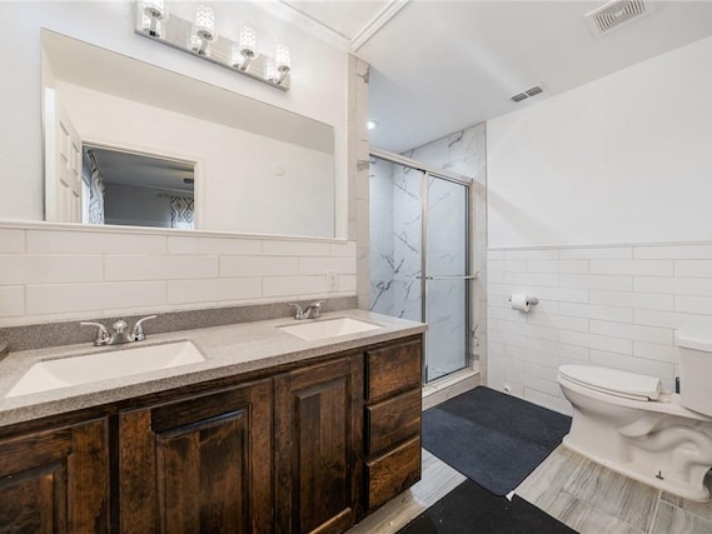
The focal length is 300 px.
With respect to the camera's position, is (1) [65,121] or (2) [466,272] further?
(2) [466,272]

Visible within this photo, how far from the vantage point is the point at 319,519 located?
43.8 inches

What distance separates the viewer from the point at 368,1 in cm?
155

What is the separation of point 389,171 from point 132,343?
2.41 meters

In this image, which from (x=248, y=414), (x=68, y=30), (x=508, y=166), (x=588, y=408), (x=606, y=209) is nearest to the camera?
(x=248, y=414)

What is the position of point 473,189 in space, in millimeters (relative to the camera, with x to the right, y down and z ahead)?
(1079, -716, 2824)

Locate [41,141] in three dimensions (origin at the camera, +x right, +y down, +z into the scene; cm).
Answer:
(-110, -44, 105)

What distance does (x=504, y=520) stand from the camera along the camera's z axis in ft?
4.41

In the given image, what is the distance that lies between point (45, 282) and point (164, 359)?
1.54 ft

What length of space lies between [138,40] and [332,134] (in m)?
0.97

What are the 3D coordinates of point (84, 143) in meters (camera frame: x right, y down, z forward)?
(-1.03, -0.47, 1.13)

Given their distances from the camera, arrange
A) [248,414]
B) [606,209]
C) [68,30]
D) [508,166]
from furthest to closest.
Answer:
[508,166] → [606,209] → [68,30] → [248,414]

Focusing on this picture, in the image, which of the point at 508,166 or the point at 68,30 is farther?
the point at 508,166

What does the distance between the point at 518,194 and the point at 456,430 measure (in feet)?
6.15

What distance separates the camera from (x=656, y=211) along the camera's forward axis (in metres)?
1.90

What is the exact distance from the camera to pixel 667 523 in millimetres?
1329

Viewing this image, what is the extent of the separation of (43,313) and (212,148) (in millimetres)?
899

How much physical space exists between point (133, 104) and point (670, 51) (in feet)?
9.47

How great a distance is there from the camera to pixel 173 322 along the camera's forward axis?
49.1 inches

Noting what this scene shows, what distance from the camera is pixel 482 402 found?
8.03ft

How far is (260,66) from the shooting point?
1.53m

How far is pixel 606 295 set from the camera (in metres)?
2.08

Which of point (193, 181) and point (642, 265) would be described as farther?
point (642, 265)
